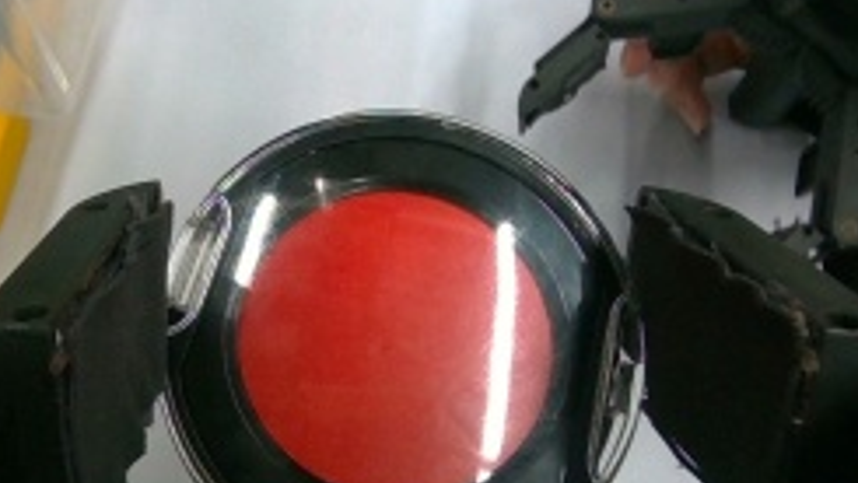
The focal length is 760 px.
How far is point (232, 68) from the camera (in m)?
0.360
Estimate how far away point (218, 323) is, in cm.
8.4
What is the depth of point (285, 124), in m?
0.349
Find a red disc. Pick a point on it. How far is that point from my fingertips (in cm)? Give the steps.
Where the fingertips would meet: at (390, 264), depth ≈ 11.4 cm
Red disc: at (393, 327), depth ≈ 8.4 cm
Forward = object depth - fingertip depth = 8.4 - 11.4 = -3.0 cm
Right of the fingertips ≈ -0.2 cm
Down from the fingertips ≈ 0.5 cm
Distance = sqrt(forward^2 + right^2 + down^2) = sqrt((-3.0)^2 + (-0.2)^2 + 0.5^2) = 3.0 cm
